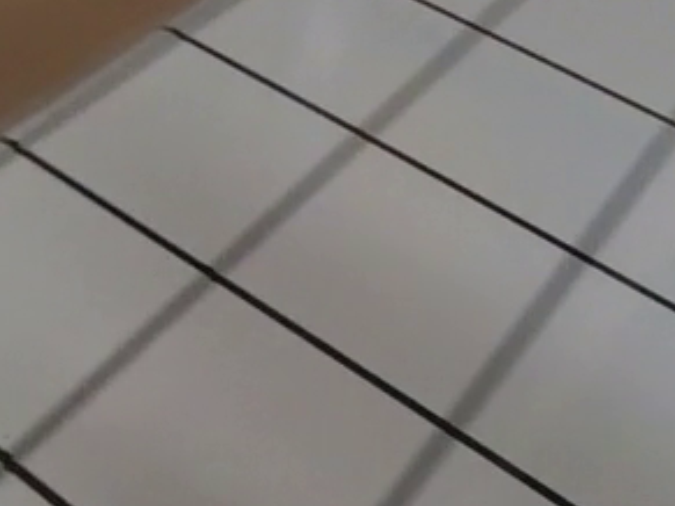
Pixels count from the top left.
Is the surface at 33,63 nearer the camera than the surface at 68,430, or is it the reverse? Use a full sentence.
For the surface at 33,63 versus the surface at 68,430, closer to the camera is the surface at 68,430.

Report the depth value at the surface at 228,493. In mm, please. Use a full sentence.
The distance from the camera to the surface at 228,493 is 273 millimeters.

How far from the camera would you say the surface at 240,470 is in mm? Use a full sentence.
The camera is separated from the surface at 240,470 by 279 millimeters.

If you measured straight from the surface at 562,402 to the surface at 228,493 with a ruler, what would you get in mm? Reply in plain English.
Straight-line distance, the surface at 562,402 to the surface at 228,493: 119 millimeters.

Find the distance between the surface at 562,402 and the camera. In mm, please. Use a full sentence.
Relative to the camera, the surface at 562,402 sits at a depth of 316 millimeters.

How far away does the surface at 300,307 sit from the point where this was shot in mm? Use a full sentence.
Looking through the camera, the surface at 300,307 is about 327 millimeters away.

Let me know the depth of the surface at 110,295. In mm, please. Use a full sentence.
The surface at 110,295 lies at roughly 317 millimeters from the camera.

